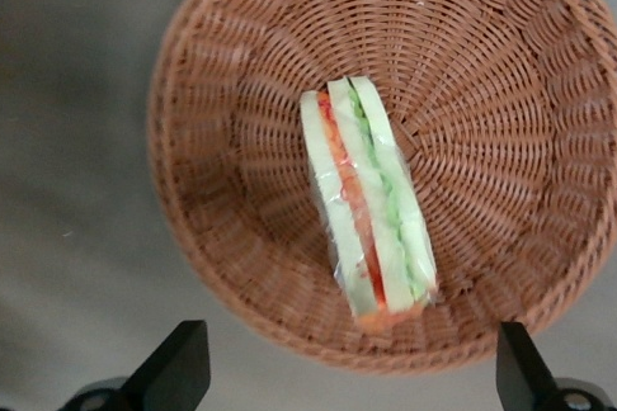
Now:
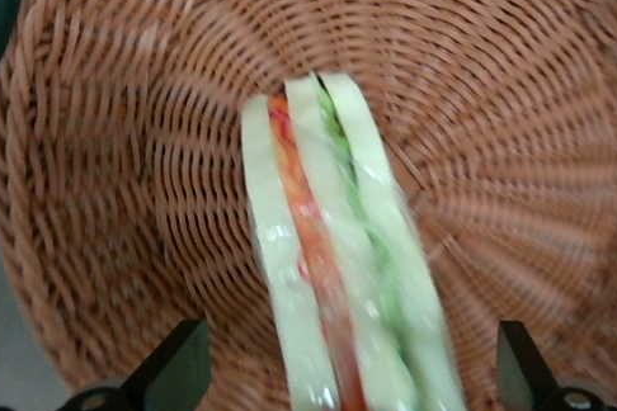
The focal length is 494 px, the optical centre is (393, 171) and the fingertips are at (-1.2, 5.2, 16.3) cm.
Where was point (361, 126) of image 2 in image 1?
[376, 111]
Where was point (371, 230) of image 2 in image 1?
[382, 172]
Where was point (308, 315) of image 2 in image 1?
[346, 219]
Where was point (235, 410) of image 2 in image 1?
[295, 296]
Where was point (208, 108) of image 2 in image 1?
[276, 98]
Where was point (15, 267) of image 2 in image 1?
[165, 201]
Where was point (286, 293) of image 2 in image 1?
[333, 206]
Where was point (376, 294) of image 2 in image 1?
[385, 207]
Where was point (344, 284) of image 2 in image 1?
[367, 202]
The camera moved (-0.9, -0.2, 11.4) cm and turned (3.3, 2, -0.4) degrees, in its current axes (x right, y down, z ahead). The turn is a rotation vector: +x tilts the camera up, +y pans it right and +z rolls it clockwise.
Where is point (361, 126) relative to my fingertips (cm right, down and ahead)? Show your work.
Match in image 1: (376, 111)
Lens distortion: small, but the parallax is too slight for a reliable depth
Estimated depth ≈ 18.3 cm
Right of the camera = (x − centre x) × depth ÷ focal length = (361 − 393) × 18.3 ÷ 494 = -1.2 cm
Down from the camera = (y − centre y) × depth ÷ focal length = (126 − 171) × 18.3 ÷ 494 = -1.7 cm
From the fingertips = (right, down, depth) − fingertips = (-1.2, -1.7, 18.3) − (-1.2, 5.2, 16.3) = (0.0, -6.9, 2.0) cm
Between the fingers? no
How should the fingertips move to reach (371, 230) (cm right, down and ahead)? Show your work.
Match in image 1: (382, 172)
Lens distortion: small, but the parallax is too slight for a reliable depth
Estimated depth ≈ 15.8 cm
Right of the camera = (x − centre x) × depth ÷ focal length = (371 − 393) × 15.8 ÷ 494 = -0.7 cm
Down from the camera = (y − centre y) × depth ÷ focal length = (230 − 171) × 15.8 ÷ 494 = 1.9 cm
From the fingertips = (right, down, depth) − fingertips = (-0.7, 1.9, 15.8) − (-1.2, 5.2, 16.3) = (0.5, -3.3, -0.5) cm
Between the fingers? no
